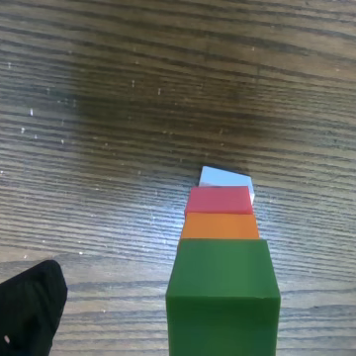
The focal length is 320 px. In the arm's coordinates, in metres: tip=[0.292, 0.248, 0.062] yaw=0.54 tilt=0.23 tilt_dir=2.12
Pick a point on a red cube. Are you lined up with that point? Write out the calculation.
Red cube: at (221, 200)
Going straight down, the gripper lands at: (221, 280)
Offset right in the picture: about -0.001 m
Offset up in the picture: about 0.014 m
Picture right, in the arm's axes = (cos(yaw), sin(yaw)) = (cos(0.54), sin(0.54)) = (0.858, 0.514)
Picture up, in the arm's axes = (-sin(yaw), cos(yaw)) = (-0.514, 0.858)
Move = offset right * picture right + offset up * picture up = -0.001 * (0.858, 0.514) + 0.014 * (-0.514, 0.858) = (-0.008, 0.011) m
Target = tip + move = (0.292, 0.248) + (-0.008, 0.011) = (0.284, 0.259) m
Length of the move = sqrt((-0.008)^2 + 0.011^2) = 0.014 m
Lined up (within 0.02 m)? 0.014 < 0.02, so yes
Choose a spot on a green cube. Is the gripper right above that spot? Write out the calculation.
Green cube: at (223, 287)
Going straight down, the gripper lands at: (221, 280)
Offset right in the picture: about 0.000 m
Offset up in the picture: about 0.010 m (measured parallel to the ground, though from here the point appears below the landing spot)
Picture right, in the arm's axes = (cos(yaw), sin(yaw)) = (cos(0.54), sin(0.54)) = (0.858, 0.514)
Picture up, in the arm's axes = (-sin(yaw), cos(yaw)) = (-0.514, 0.858)
Move = offset right * picture right + offset up * picture up = 0.000 * (0.858, 0.514) + 0.010 * (-0.514, 0.858) = (-0.005, 0.009) m
Target = tip + move = (0.292, 0.248) + (-0.005, 0.009) = (0.287, 0.257) m
Length of the move = sqrt((-0.005)^2 + 0.009^2) = 0.010 m
Lined up (within 0.02 m)? 0.010 < 0.02, so yes
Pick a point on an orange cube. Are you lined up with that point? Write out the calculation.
Orange cube: at (218, 226)
Going straight down, the gripper lands at: (221, 280)
Offset right in the picture: about -0.001 m
Offset up in the picture: about 0.011 m
Picture right, in the arm's axes = (cos(yaw), sin(yaw)) = (cos(0.54), sin(0.54)) = (0.858, 0.514)
Picture up, in the arm's axes = (-sin(yaw), cos(yaw)) = (-0.514, 0.858)
Move = offset right * picture right + offset up * picture up = -0.001 * (0.858, 0.514) + 0.011 * (-0.514, 0.858) = (-0.007, 0.009) m
Target = tip + move = (0.292, 0.248) + (-0.007, 0.009) = (0.285, 0.257) m
Length of the move = sqrt((-0.007)^2 + 0.009^2) = 0.011 m
Lined up (within 0.02 m)? 0.011 < 0.02, so yes
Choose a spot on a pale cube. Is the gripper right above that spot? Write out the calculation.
Pale cube: at (226, 178)
Going straight down, the gripper lands at: (221, 280)
Offset right in the picture: about 0.001 m
Offset up in the picture: about 0.013 m
Picture right, in the arm's axes = (cos(yaw), sin(yaw)) = (cos(0.54), sin(0.54)) = (0.858, 0.514)
Picture up, in the arm's axes = (-sin(yaw), cos(yaw)) = (-0.514, 0.858)
Move = offset right * picture right + offset up * picture up = 0.001 * (0.858, 0.514) + 0.013 * (-0.514, 0.858) = (-0.006, 0.012) m
Target = tip + move = (0.292, 0.248) + (-0.006, 0.012) = (0.286, 0.260) m
Length of the move = sqrt((-0.006)^2 + 0.012^2) = 0.013 m
Lined up (within 0.02 m)? 0.013 < 0.02, so yes
